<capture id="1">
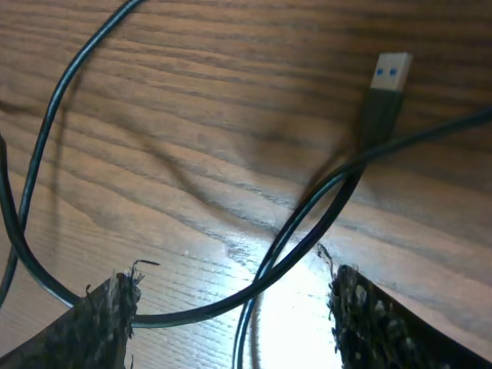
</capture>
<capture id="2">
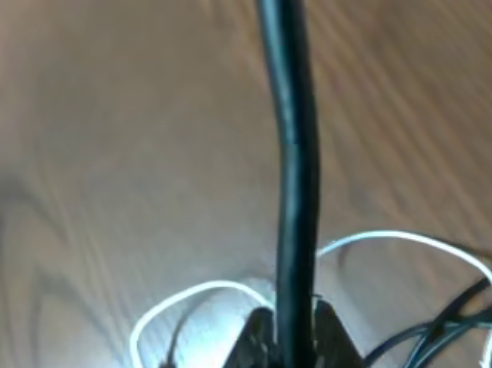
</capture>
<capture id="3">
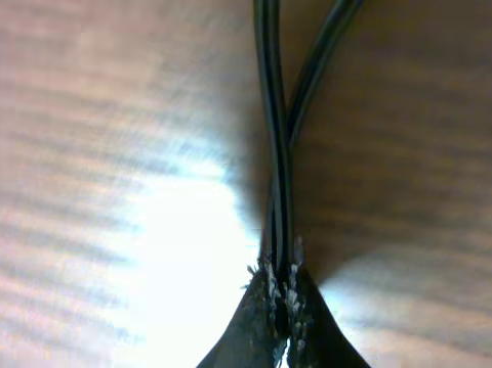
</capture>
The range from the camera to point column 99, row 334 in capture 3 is 12.0 cm.
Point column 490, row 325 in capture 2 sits 24.6 cm from the camera.
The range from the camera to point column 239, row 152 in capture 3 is 8.5 cm.
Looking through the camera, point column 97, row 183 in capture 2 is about 36.9 cm away.
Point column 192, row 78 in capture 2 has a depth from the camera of 35.1 cm.
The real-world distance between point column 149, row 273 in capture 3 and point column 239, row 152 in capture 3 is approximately 5.0 cm.
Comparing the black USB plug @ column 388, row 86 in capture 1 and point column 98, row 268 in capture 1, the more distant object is point column 98, row 268 in capture 1.
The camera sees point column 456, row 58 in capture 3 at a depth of 6.7 cm.
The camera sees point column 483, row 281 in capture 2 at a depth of 25.1 cm.
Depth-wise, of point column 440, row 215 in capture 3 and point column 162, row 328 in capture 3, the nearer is point column 440, row 215 in capture 3.
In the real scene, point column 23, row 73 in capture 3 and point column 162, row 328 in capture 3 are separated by 8.5 cm, point to point.
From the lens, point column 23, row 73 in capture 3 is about 8.8 cm away.
